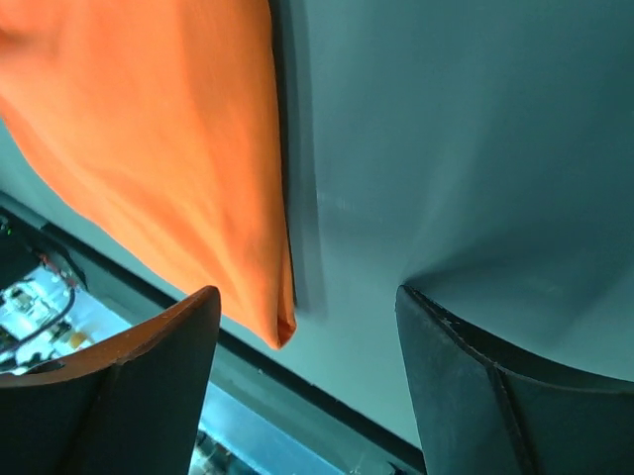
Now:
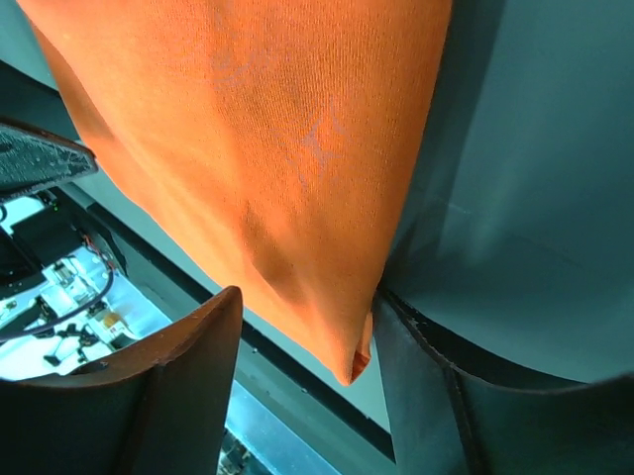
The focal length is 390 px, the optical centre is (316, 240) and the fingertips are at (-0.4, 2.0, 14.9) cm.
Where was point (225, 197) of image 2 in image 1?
[155, 204]
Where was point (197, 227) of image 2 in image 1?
[139, 232]
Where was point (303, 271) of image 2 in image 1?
[222, 255]
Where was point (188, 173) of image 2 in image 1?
[123, 188]
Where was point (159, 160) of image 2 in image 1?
[99, 179]
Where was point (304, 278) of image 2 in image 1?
[224, 261]
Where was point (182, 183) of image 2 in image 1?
[120, 196]
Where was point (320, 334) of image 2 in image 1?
[244, 305]
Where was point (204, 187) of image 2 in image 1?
[137, 198]
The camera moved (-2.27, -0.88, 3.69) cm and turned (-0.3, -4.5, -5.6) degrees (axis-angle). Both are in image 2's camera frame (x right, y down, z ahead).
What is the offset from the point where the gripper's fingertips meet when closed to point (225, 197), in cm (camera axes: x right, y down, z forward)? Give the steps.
Same point in image 1: (155, 204)
Lens distortion: small
With the camera's turn undone = (155, 204) rotated by (0.3, 4.5, 5.6) degrees = (194, 189)
Shift in x = 194 - 225 = -31 px
Pixels from centre = 194 - 316 = -122 px
Depth = (focal length · move right - pixels from centre · move ahead) / shift = (390 · (-2.27) - (-122) · 3.69) / (-31) = (-885.3 - (-450.18)) / (-31) = -435.12 / (-31) = 14.0 cm
Right of the camera = (x - centre x) · depth / focal length = (225 - 316) · 14.0 / 390 = -3.3 cm
Down from the camera = (y - centre y) · depth / focal length = (197 - 240) · 14.0 / 390 = -1.5 cm
From the fingertips = (right, down, depth) - fingertips = (-3.3, -1.5, 14.0) - (-0.4, 2.0, 14.9) = (-2.9, -3.5, -0.9) cm
Is that point where the fingertips would close? no
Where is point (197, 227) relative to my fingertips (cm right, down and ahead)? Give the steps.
Same point in image 1: (139, 232)
Lens distortion: small
With the camera's turn undone = (139, 232) rotated by (0.3, 4.5, 5.6) degrees = (176, 215)
Shift in x = 176 - 197 = -21 px
Pixels from centre = 176 - 316 = -140 px
Depth = (focal length · move right - pixels from centre · move ahead) / shift = (390 · (-2.27) - (-140) · 3.69) / (-21) = (-885.3 - (-516.6)) / (-21) = -368.7 / (-21) = 17.6 cm
Right of the camera = (x - centre x) · depth / focal length = (197 - 316) · 17.6 / 390 = -5.4 cm
Down from the camera = (y - centre y) · depth / focal length = (227 - 240) · 17.6 / 390 = -0.6 cm
From the fingertips = (right, down, depth) - fingertips = (-5.4, -0.6, 17.6) - (-0.4, 2.0, 14.9) = (-5.0, -2.6, 2.7) cm
Is that point where the fingertips would close? no
